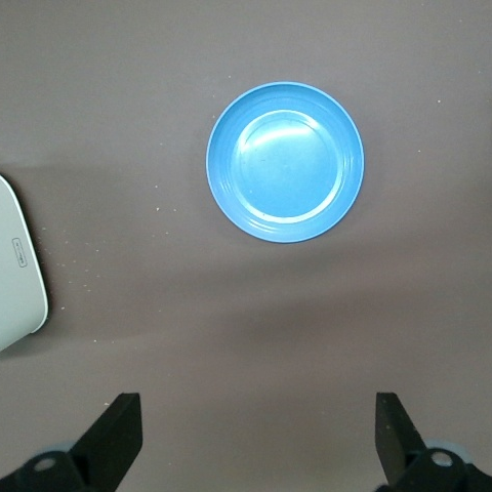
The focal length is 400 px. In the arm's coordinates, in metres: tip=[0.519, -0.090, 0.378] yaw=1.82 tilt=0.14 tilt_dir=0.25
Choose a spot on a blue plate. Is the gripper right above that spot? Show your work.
Blue plate: pixel (285, 153)
Where the gripper would land: (276, 234)
Offset right in the image: about 0.014 m
Offset up in the image: about 0.103 m
Image right, in the arm's axes = (cos(yaw), sin(yaw)) = (cos(1.82), sin(1.82)) = (-0.247, 0.969)
Image up, in the arm's axes = (-sin(yaw), cos(yaw)) = (-0.969, -0.247)
Move = offset right * image right + offset up * image up = 0.014 * (-0.247, 0.969) + 0.103 * (-0.969, -0.247) = (-0.103, -0.012) m
Target = tip + move = (0.519, -0.090) + (-0.103, -0.012) = (0.416, -0.102) m
Length of the move = sqrt((-0.103)^2 + (-0.012)^2) = 0.104 m
Lined up (within 0.02 m)? 0.104 >= 0.02, so no
